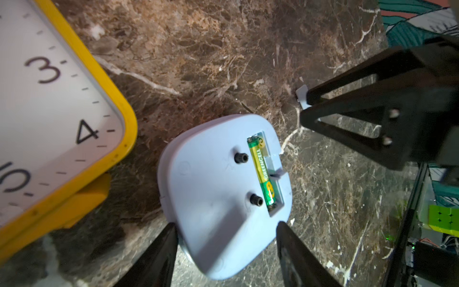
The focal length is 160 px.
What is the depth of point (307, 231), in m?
0.199
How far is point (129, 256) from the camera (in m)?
0.106
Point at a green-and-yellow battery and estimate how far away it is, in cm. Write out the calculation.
Pixel: (252, 140)
Edge pixels: (252, 137), (273, 208)
Apparent size = √((273 - 252)² + (208 - 137)²) = 74 px
Actual size ≈ 5.3 cm
Distance from the camera = focal length · actual size / apparent size = 160 · 5.3 / 74 = 11.5 cm
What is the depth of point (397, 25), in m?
0.416
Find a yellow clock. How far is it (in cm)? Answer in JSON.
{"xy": [69, 123], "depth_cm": 7.4}
